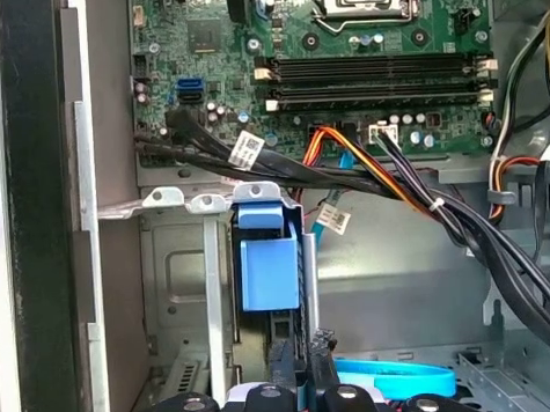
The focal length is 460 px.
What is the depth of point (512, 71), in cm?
31.2
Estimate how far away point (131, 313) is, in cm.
27.9
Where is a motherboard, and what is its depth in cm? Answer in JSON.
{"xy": [291, 16], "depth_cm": 31.0}
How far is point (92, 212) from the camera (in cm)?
15.7
